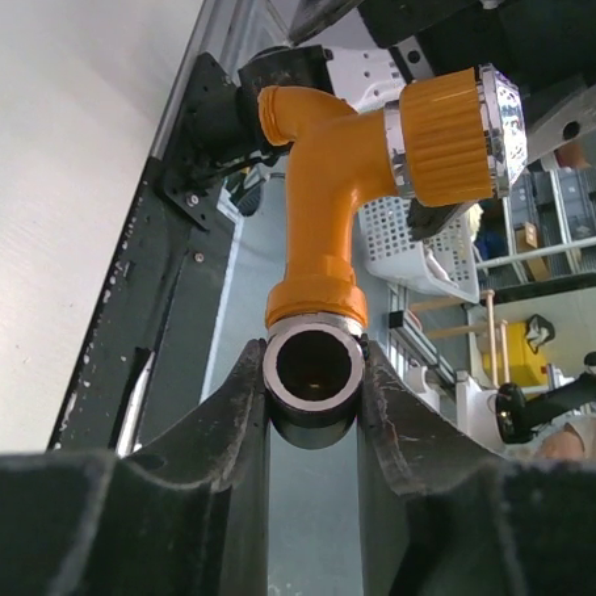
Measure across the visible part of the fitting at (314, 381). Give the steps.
Actual size ≈ 1.9 cm
Opposite edges: (264, 381), (360, 381)
Size in the image = 360 - 264 = 96 px
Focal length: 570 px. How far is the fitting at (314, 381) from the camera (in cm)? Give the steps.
Depth = focal length × actual size / size in the image = 570 × 1.9 / 96 = 11.3 cm
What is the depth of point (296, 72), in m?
0.478
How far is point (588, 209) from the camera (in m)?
4.210
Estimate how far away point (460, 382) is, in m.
1.088
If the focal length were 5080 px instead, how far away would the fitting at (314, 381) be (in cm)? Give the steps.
Depth = focal length × actual size / size in the image = 5080 × 1.9 / 96 = 100.5 cm
